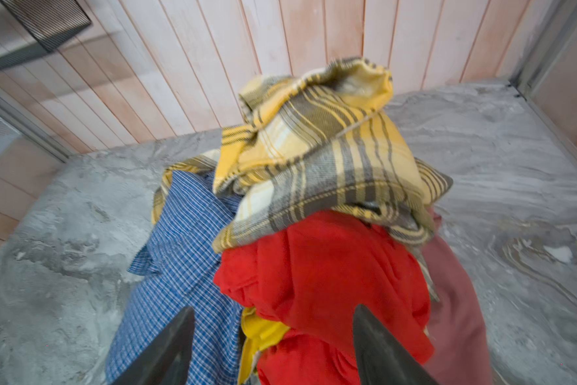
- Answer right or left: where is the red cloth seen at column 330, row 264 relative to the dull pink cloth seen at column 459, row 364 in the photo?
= left
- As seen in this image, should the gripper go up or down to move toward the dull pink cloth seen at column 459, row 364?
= down
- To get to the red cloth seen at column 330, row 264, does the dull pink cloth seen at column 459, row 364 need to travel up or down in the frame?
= up
